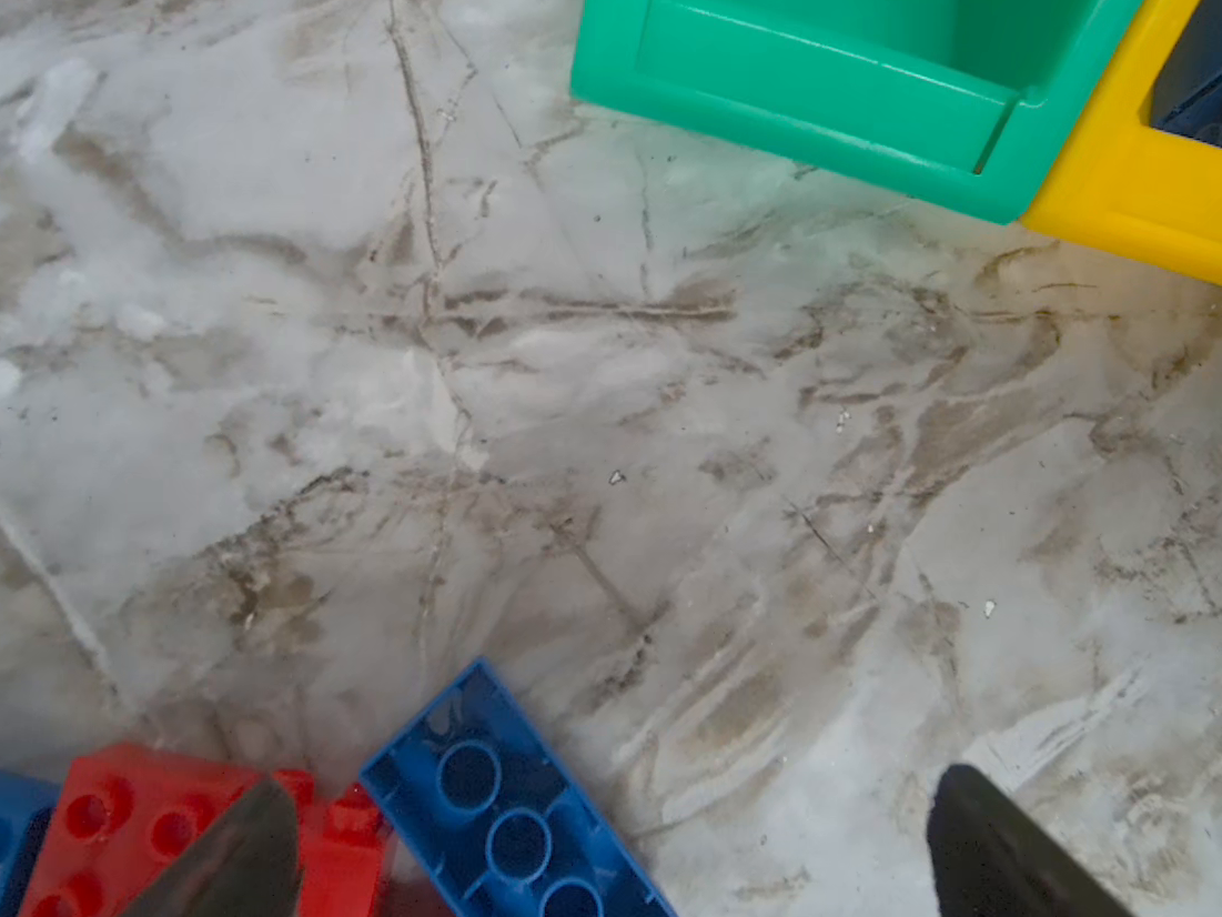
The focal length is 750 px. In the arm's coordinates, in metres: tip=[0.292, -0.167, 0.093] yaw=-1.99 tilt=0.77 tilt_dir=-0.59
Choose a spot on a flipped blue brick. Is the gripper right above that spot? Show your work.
Flipped blue brick: at (522, 850)
Where the gripper would land: (551, 728)
Offset right in the image ≈ -0.007 m
Offset up in the image ≈ -0.019 m
Image right, in the arm's axes = (cos(yaw), sin(yaw)) = (cos(-1.99), sin(-1.99)) = (-0.407, -0.913)
Image up, in the arm's axes = (-sin(yaw), cos(yaw)) = (0.913, -0.407)
Move = offset right × image right + offset up × image up = -0.007 × (-0.407, -0.913) + (-0.019) × (0.913, -0.407) = (-0.014, 0.014) m
New position = tip + move = (0.292, -0.167) + (-0.014, 0.014) = (0.278, -0.153) m
Distance to move = √((-0.014)² + 0.014²) = 0.01980 m
Lined up (within 0.02 m)? 0.01980 < 0.02, so yes
